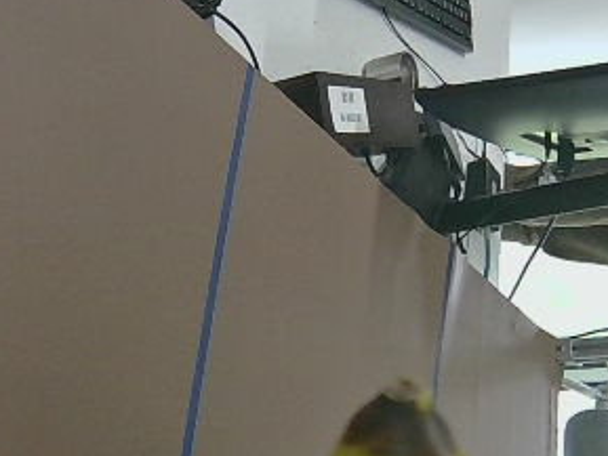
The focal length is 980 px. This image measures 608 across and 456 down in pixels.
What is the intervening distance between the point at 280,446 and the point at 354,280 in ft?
0.671

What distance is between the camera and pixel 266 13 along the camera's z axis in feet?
3.532

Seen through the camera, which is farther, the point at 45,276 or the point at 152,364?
the point at 152,364

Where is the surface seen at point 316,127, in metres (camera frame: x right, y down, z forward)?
(0.012, -0.096, 0.939)

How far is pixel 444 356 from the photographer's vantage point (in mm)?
1113

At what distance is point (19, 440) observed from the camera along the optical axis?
1.950ft

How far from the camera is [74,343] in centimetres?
64.1

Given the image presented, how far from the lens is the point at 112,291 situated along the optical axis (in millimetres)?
678

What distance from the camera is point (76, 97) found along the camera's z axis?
2.210ft

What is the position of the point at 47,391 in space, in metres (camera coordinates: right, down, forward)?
(-0.163, 0.104, 0.617)

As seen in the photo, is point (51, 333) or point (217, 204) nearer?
point (51, 333)

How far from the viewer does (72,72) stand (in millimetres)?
675

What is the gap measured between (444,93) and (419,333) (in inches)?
10.37

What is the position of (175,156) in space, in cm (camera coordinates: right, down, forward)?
(-9.8, -5.5, 75.4)

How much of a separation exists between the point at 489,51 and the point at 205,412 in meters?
1.086

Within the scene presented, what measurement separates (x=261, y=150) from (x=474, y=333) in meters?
0.459

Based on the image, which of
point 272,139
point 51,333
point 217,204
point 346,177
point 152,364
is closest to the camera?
point 51,333

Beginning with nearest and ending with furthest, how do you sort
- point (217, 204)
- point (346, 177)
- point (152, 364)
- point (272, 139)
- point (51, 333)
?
point (51, 333) → point (152, 364) → point (217, 204) → point (272, 139) → point (346, 177)

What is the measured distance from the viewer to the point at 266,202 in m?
0.850

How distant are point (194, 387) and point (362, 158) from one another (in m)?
0.517

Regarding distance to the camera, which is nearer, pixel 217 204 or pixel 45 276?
pixel 45 276

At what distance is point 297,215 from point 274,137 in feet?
0.242

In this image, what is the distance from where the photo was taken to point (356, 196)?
985mm
